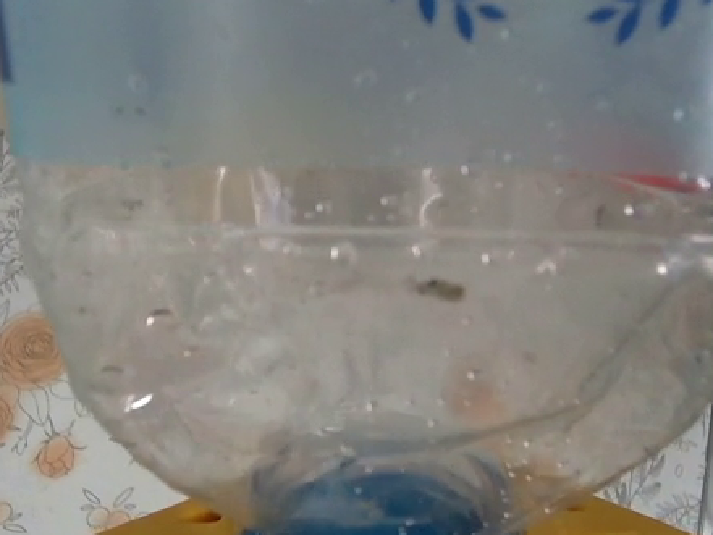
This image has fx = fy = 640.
**Where along the depth axis is pixel (136, 476), counting from the camera, in metres? A rough figure will do. Return JSON.**
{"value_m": 0.31}

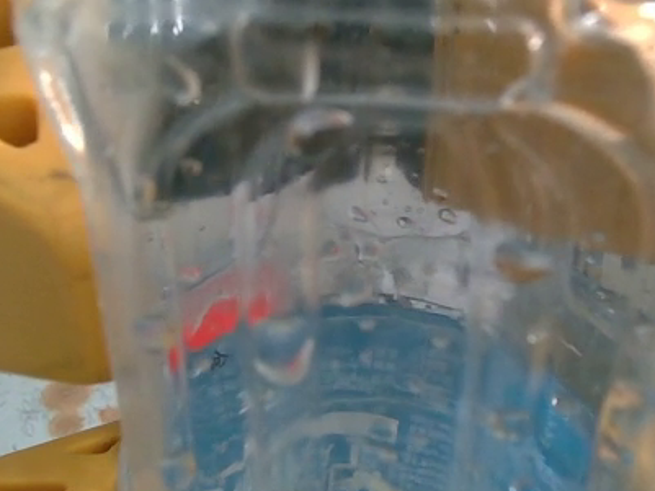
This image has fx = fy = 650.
**Where along the depth axis is pixel (67, 460), counting from the camera, in metres? A rough figure will do. Return JSON.**
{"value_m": 0.08}

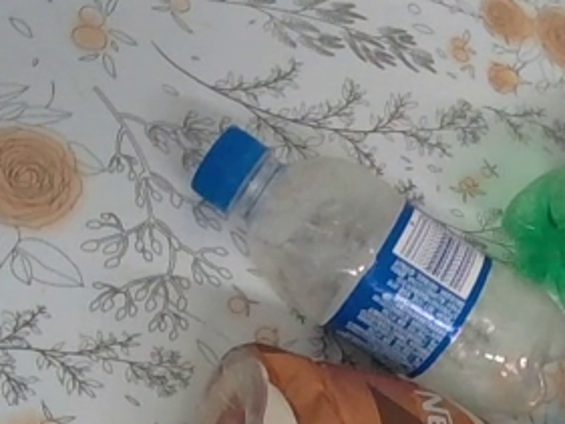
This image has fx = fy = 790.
**Where along the depth axis is pixel (469, 266), counting from the camera, in metres? A rough figure will do. Return JSON.**
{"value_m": 0.29}

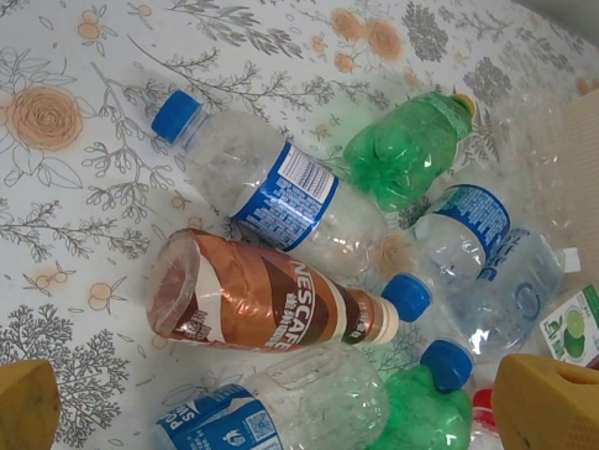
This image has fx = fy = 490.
**Where along the depth axis is pixel (321, 419), counting from the camera, in metres? A rough figure will do. Return JSON.**
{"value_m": 0.26}

